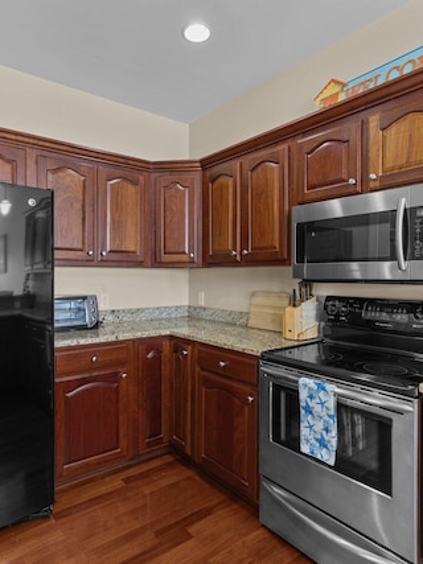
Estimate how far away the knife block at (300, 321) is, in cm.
231.2
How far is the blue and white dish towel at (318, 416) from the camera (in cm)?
167.7
